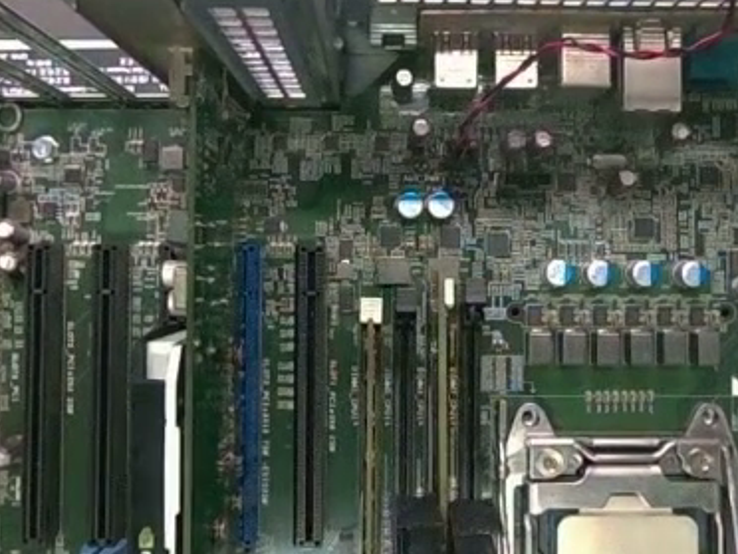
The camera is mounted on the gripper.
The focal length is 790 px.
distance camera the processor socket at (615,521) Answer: Maybe 23.8 cm.
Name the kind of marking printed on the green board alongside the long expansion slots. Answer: Small white printed lettering
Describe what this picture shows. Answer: It shows a green computer motherboard from above, with expansion slots, memory slots, small capacitors, rear ports and a processor held in a metal frame.
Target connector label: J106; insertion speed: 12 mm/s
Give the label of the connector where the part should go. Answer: J106
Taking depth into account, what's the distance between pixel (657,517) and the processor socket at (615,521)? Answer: It's about 1.3 cm.
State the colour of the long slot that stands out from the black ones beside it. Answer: The slot is blue.
